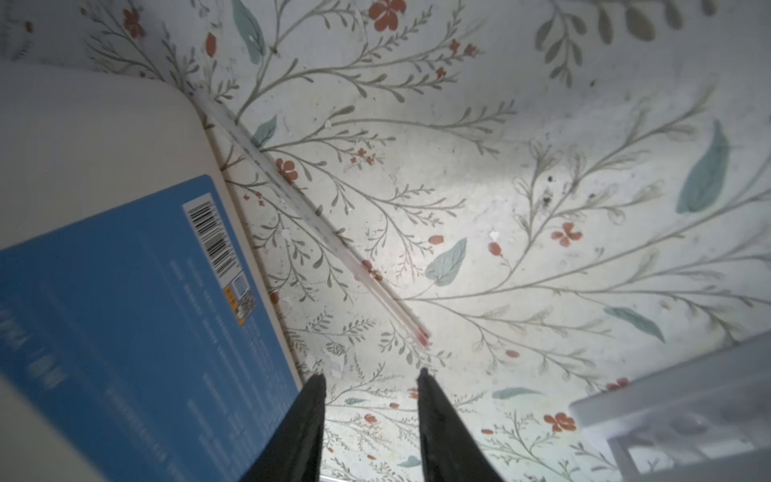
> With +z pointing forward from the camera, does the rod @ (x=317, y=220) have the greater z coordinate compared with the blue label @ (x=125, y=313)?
yes
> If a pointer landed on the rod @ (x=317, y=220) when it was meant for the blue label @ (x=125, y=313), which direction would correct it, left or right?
left
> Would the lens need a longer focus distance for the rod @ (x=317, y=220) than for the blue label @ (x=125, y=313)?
yes
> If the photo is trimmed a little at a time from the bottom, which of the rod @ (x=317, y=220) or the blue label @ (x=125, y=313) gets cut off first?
the blue label
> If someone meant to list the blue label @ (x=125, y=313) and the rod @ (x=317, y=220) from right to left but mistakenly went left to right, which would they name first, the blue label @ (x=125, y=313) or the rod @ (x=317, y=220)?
the blue label
